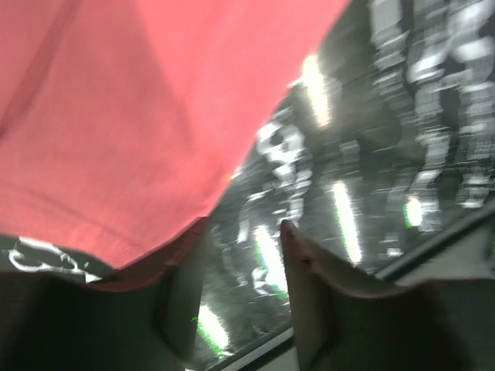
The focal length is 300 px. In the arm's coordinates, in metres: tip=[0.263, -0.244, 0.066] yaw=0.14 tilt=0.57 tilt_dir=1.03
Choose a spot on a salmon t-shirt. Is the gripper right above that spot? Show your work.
Salmon t-shirt: pixel (136, 102)
Spot straight below the gripper: (213, 183)
Gap right in the picture ~ -0.041 m
Gap up in the picture ~ 0.054 m
Picture right, in the arm's axes = (cos(yaw), sin(yaw)) = (cos(0.14), sin(0.14)) = (0.990, 0.140)
Picture up, in the arm's axes = (-sin(yaw), cos(yaw)) = (-0.140, 0.990)
Move = gap right * picture right + gap up * picture up = -0.041 * (0.990, 0.140) + 0.054 * (-0.140, 0.990) = (-0.048, 0.048) m
Target = tip + move = (0.263, -0.244) + (-0.048, 0.048) = (0.215, -0.196) m
Distance to move = sqrt((-0.048)**2 + 0.048**2) = 0.068 m
Lined up (within 0.02 m)? 0.068 >= 0.02, so no
